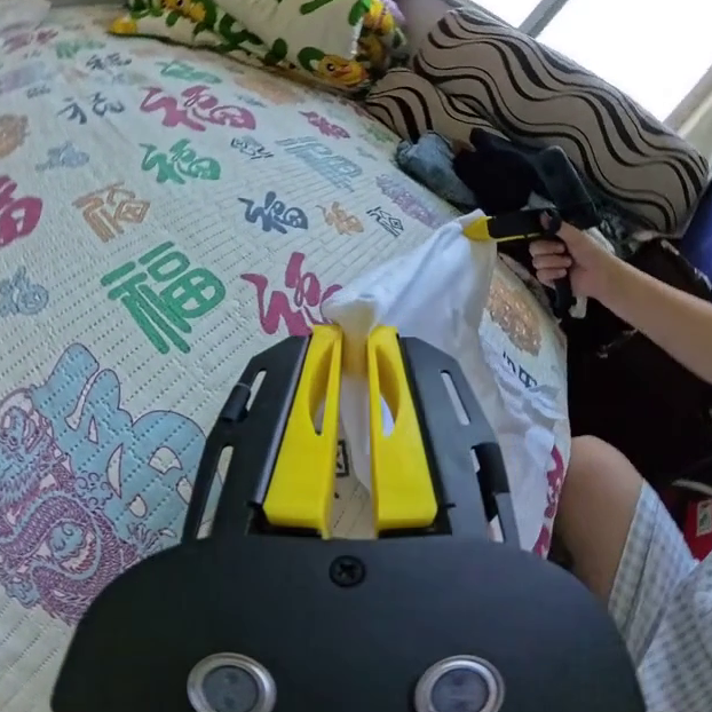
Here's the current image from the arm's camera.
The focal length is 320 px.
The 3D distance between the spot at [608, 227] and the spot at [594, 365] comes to 50 cm.
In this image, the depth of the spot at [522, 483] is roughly 37 cm.
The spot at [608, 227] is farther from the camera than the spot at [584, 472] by 40 cm.
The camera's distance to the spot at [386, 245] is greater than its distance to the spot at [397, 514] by 43 cm.
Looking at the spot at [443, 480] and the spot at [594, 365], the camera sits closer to the spot at [443, 480].
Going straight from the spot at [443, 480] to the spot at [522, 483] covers 38 cm.
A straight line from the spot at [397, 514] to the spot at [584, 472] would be 54 cm long.
